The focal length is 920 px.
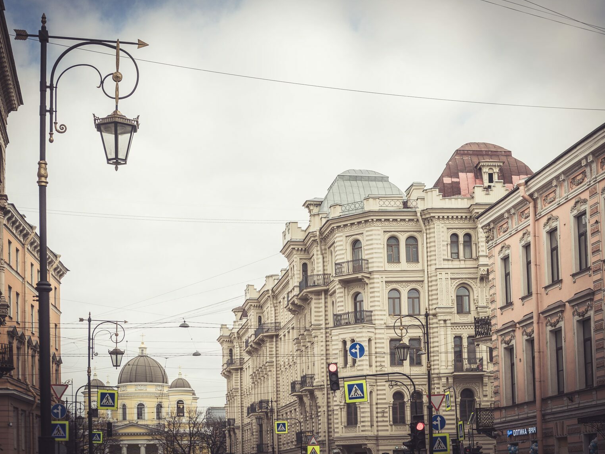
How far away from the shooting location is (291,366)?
6625 cm

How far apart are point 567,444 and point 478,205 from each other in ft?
94.5

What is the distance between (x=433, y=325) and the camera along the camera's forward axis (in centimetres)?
5233

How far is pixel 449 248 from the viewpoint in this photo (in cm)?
5295

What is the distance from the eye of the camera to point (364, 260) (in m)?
53.5

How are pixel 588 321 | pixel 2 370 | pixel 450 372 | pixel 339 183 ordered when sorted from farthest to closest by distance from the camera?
pixel 339 183 > pixel 450 372 > pixel 2 370 > pixel 588 321

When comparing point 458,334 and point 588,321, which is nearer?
point 588,321

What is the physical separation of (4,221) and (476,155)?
3159 centimetres

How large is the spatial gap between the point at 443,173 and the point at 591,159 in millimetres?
34745

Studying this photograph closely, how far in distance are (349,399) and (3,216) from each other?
1333 cm

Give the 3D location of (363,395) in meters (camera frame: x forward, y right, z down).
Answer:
(33.11, 2.19, 6.04)

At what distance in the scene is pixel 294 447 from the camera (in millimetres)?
64998

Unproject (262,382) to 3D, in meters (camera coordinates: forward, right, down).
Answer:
(79.39, -3.44, 13.38)

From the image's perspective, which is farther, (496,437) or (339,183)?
(339,183)

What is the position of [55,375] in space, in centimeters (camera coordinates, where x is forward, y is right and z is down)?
(5364, -1432, 862)

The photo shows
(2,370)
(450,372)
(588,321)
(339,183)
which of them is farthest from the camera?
(339,183)

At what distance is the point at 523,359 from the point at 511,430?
232cm

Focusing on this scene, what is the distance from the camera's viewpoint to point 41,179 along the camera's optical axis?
1279 centimetres

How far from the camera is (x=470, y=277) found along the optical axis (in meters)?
52.9

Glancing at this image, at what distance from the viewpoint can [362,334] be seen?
174 feet

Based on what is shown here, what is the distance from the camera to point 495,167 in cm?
5534

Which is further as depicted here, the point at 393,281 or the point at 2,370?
the point at 393,281

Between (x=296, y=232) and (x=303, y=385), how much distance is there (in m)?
10.7
